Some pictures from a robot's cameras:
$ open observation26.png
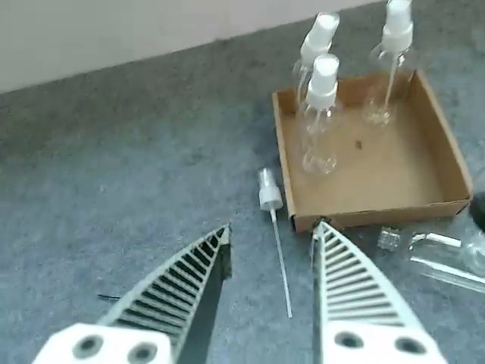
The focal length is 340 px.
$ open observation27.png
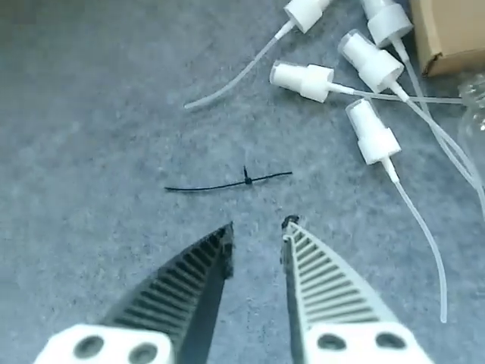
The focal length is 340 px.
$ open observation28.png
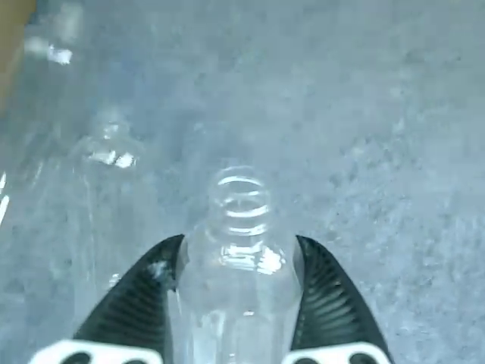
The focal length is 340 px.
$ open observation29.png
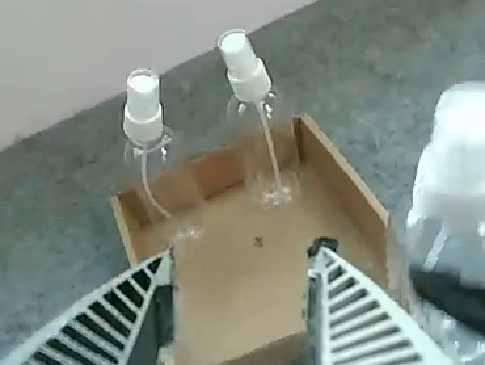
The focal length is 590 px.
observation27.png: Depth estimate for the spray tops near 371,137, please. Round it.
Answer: around 9 inches
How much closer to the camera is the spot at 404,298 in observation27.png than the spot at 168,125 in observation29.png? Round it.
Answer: 10 inches
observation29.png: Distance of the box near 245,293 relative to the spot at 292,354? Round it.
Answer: around 2 inches
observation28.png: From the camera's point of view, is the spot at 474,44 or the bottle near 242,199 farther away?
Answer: the spot at 474,44
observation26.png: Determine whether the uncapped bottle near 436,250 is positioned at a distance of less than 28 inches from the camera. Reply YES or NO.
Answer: YES
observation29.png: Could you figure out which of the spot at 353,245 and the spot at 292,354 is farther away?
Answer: the spot at 353,245
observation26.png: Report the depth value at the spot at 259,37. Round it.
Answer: around 19 inches
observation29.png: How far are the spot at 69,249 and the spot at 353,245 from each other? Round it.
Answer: around 8 inches
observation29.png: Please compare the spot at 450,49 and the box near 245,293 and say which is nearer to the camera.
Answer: the box near 245,293
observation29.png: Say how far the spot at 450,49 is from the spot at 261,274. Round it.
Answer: around 10 inches
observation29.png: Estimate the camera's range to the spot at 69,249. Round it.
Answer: around 17 inches
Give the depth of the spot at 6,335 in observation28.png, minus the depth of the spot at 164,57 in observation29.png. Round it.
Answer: -15 inches
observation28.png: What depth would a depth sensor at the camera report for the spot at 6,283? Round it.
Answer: around 7 inches
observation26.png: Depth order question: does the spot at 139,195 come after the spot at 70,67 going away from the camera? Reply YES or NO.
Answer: NO
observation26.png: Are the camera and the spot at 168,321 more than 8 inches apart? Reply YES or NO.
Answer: NO
